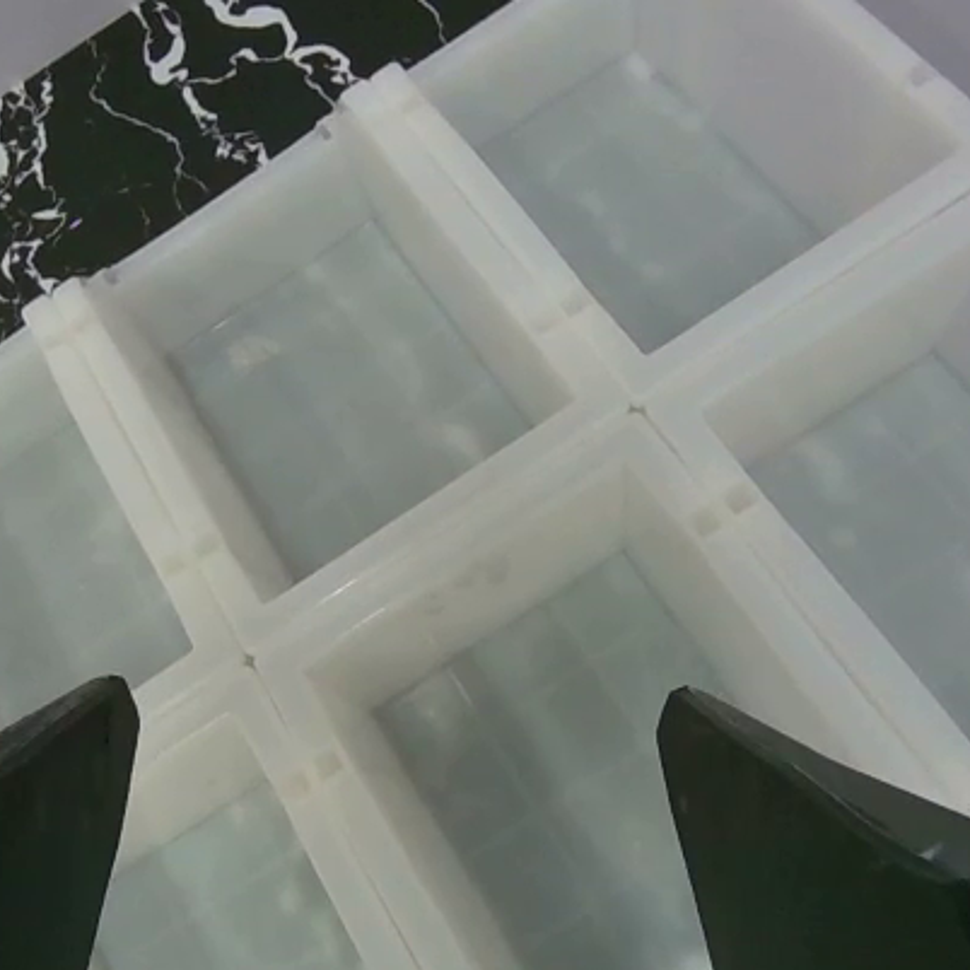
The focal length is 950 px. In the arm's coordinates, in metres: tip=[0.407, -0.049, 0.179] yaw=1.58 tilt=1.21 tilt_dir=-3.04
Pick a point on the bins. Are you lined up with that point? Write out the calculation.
Bins: pixel (450, 519)
Going straight down, the gripper lands at: (515, 810)
Offset right in the image ≈ -0.004 m
Offset up in the image ≈ 0.067 m
Image right, in the arm's axes = (cos(yaw), sin(yaw)) = (cos(1.58), sin(1.58)) = (-0.009, 1.000)
Image up, in the arm's axes = (-sin(yaw), cos(yaw)) = (-1.000, -0.009)
Move = offset right · image right + offset up · image up = -0.004 · (-0.009, 1.000) + 0.067 · (-1.000, -0.009) = (-0.067, -0.005) m
New position = tip + move = (0.407, -0.049) + (-0.067, -0.005) = (0.340, -0.054) m
Distance to move = √((-0.067)² + (-0.005)²) = 0.067 m
Lined up (within 0.02 m)? 0.067 ≥ 0.02, so no
